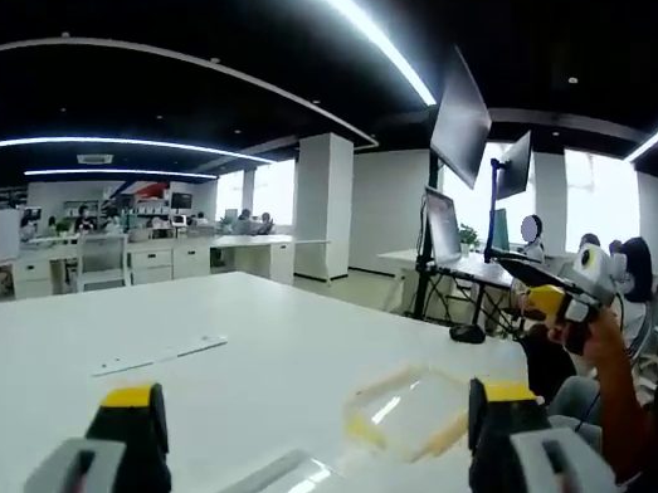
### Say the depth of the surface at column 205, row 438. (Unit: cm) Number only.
23.0

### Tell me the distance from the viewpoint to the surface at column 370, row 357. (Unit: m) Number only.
0.485

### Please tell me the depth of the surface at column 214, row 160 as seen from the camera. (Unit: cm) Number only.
569.4

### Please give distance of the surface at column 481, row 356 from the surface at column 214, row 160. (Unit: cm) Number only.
647.6

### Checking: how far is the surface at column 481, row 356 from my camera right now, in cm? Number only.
47.2

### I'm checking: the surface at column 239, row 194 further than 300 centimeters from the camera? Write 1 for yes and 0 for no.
1

